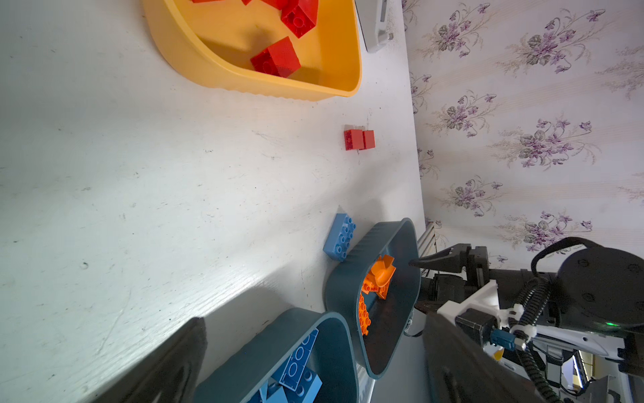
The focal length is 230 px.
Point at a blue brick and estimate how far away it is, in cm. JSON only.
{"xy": [340, 234], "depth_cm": 34.4}
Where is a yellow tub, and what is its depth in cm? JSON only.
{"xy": [209, 37], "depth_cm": 21.6}
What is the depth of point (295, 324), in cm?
23.8
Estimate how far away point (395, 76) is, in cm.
57.4
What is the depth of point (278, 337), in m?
0.227
